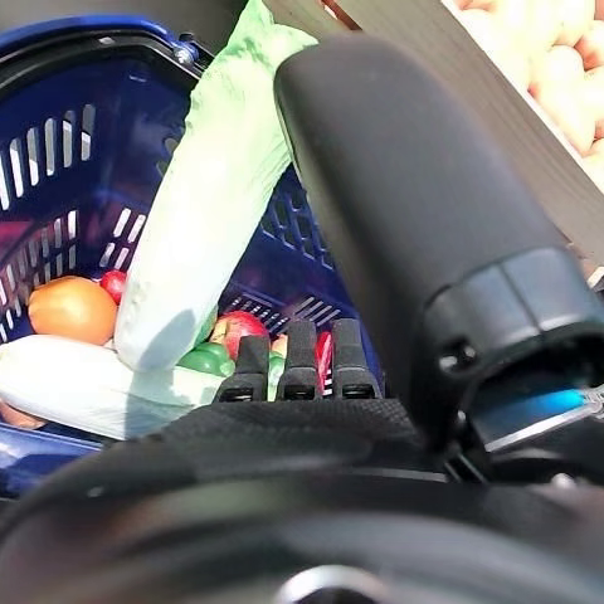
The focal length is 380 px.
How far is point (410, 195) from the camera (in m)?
0.062
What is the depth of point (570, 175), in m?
0.334
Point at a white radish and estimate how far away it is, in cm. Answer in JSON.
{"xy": [78, 384], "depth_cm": 31.3}
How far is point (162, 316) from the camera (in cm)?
30.7
